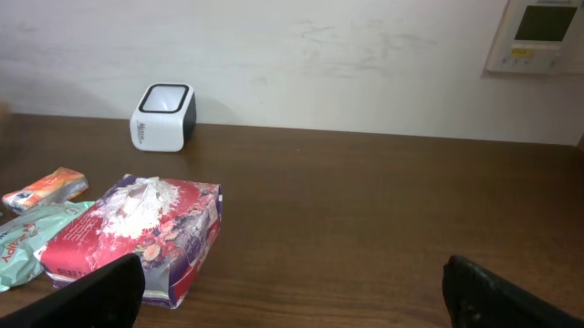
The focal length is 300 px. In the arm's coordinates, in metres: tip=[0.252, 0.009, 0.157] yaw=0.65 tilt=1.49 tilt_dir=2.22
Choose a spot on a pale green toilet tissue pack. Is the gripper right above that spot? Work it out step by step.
Pale green toilet tissue pack: pixel (27, 232)
Spot straight below the gripper: below the picture
Error right in the picture ~ -0.254 m
Error up in the picture ~ 0.149 m
Picture right, in the arm's axes = (cos(yaw), sin(yaw)) = (cos(0.65), sin(0.65)) = (0.796, 0.605)
Picture up, in the arm's axes = (-sin(yaw), cos(yaw)) = (-0.605, 0.796)
Move = error right * picture right + error up * picture up = -0.254 * (0.796, 0.605) + 0.149 * (-0.605, 0.796) = (-0.292, -0.035) m
Goal = tip + move = (0.252, 0.009) + (-0.292, -0.035) = (-0.040, -0.026) m
Length of the move = sqrt((-0.292)**2 + (-0.035)**2) = 0.294 m
Lined up (within 0.02 m)? 0.294 >= 0.02, so no
